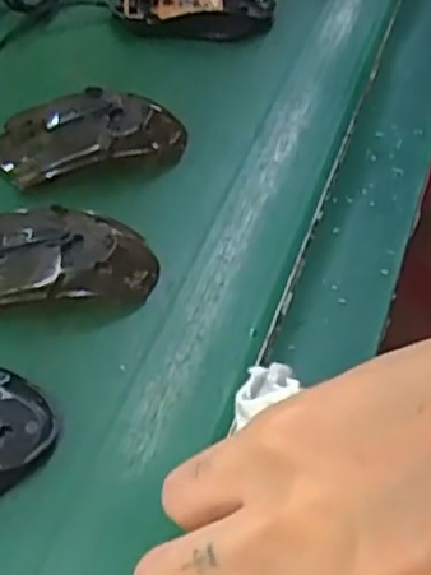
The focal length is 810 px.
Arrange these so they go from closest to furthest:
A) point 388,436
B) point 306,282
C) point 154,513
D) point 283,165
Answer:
point 388,436
point 154,513
point 306,282
point 283,165

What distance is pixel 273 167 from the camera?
483 millimetres

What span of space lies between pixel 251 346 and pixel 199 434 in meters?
0.056

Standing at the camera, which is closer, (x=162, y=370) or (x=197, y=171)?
(x=162, y=370)

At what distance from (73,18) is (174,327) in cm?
26.0

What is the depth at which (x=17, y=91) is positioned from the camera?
19.97 inches

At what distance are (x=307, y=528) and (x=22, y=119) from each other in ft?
1.224

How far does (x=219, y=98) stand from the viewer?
51.2 cm

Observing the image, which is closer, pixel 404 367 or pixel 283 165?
pixel 404 367

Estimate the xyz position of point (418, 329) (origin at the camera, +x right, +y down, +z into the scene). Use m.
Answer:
(0.283, 0.058, 1.131)

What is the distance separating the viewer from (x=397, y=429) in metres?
0.166

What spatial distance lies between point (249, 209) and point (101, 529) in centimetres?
20.0

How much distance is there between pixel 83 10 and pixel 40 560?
0.375 m

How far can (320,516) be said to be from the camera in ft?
0.518

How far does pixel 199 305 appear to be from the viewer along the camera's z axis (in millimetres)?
419

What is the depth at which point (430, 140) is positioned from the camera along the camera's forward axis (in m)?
0.512

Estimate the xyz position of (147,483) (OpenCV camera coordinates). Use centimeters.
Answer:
(-3.0, 8.6, 35.8)

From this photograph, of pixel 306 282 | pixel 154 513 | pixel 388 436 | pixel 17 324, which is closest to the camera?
pixel 388 436

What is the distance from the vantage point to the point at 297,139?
19.83 inches

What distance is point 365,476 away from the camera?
160 mm

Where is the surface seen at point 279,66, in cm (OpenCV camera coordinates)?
(4.3, -14.8, 53.9)

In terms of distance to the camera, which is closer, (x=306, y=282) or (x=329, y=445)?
(x=329, y=445)

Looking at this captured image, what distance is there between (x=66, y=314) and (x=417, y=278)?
33.43 inches
